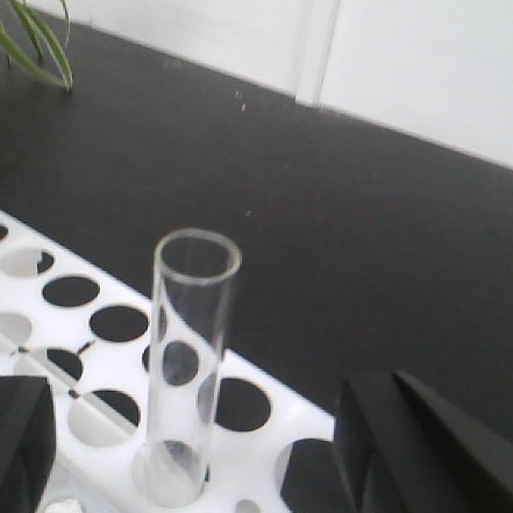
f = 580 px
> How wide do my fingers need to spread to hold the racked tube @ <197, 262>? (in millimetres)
17 millimetres
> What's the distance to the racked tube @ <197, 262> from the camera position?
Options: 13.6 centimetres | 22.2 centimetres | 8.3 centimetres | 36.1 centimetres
13.6 centimetres
